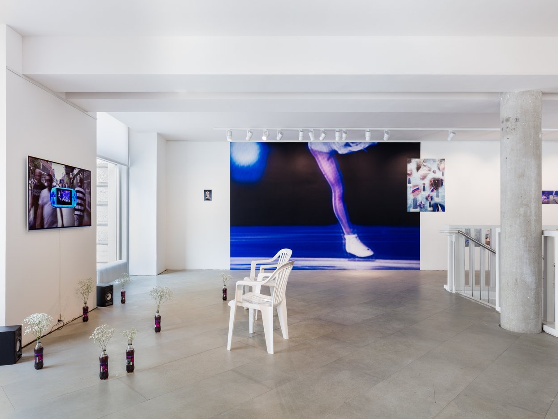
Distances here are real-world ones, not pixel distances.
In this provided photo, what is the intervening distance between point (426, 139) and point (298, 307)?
566 centimetres

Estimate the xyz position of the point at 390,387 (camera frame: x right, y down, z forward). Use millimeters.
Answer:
(933, 1481, 2750)

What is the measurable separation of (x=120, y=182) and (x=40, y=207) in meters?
3.99

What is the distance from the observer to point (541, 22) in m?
3.39

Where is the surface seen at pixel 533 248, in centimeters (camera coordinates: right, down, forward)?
(310, 47, 397)

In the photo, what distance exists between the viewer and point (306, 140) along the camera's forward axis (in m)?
8.46

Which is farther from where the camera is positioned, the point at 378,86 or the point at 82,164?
the point at 82,164

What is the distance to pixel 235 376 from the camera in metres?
3.00

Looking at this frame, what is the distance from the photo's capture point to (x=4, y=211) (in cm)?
354

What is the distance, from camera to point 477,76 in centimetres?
373

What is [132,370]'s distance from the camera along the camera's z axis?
3.10 m

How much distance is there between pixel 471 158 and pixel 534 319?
5.42 m

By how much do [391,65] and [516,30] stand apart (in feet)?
4.51

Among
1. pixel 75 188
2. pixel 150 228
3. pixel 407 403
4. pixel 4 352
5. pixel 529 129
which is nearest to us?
pixel 407 403

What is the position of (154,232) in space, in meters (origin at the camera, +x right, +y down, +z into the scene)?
(-2.91, 0.55, 7.97)

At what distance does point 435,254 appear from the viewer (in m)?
8.45

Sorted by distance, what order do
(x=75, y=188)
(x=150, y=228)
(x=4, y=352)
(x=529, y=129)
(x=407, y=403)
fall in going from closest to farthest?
(x=407, y=403), (x=4, y=352), (x=529, y=129), (x=75, y=188), (x=150, y=228)

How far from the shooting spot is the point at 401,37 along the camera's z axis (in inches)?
146

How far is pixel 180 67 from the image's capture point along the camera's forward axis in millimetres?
3811

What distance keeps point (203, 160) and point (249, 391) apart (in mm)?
6797

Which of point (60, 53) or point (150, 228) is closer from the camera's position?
point (60, 53)

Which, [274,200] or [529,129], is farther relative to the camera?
[274,200]

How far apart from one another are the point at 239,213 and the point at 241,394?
6.20 meters
